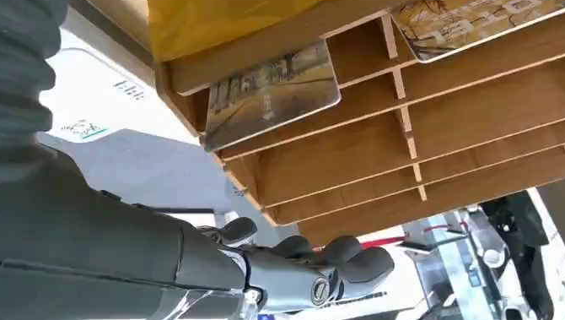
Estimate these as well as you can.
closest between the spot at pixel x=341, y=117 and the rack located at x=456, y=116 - The spot at pixel x=341, y=117
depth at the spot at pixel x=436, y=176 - 23.3 centimeters
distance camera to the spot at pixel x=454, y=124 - 21.5 centimeters
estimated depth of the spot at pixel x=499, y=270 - 166.1 centimeters
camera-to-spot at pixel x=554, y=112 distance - 20.0 centimeters
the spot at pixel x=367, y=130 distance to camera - 23.3 centimeters
